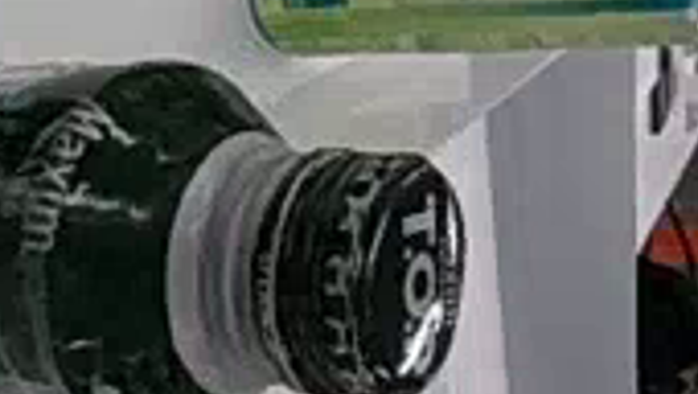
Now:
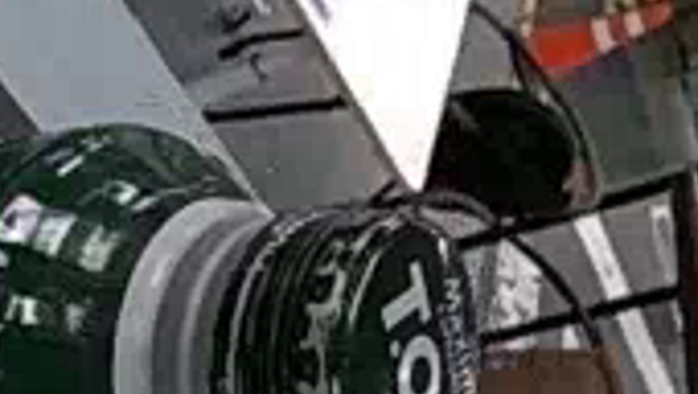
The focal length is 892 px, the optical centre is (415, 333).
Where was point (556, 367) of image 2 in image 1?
out of view
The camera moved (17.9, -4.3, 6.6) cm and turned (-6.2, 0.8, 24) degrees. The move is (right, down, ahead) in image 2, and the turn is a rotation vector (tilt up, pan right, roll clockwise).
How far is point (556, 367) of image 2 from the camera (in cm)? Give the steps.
Match in image 1: out of view, so can't triangulate
Depth ≈ 174.7 cm
